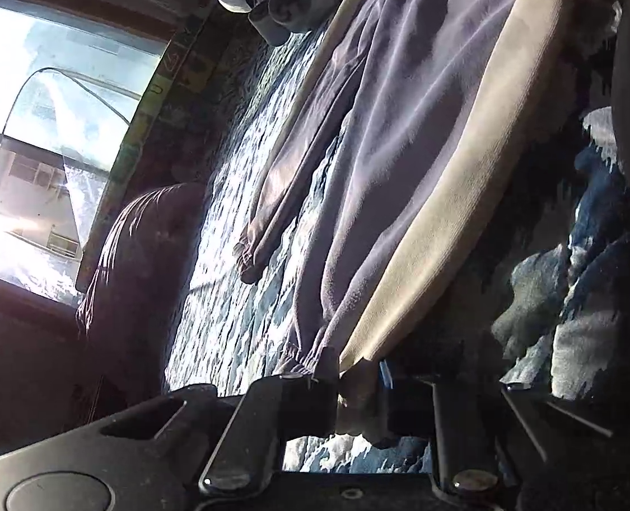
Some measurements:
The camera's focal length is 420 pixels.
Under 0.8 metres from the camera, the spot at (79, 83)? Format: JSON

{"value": false}

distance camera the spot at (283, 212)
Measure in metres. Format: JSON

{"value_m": 0.340}

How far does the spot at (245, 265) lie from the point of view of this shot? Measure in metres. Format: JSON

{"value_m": 0.379}

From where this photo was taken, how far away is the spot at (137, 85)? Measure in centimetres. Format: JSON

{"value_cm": 169.1}

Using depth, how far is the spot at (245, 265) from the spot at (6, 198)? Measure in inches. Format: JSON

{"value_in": 72.1}

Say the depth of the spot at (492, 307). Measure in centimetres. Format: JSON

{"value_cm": 12.9}

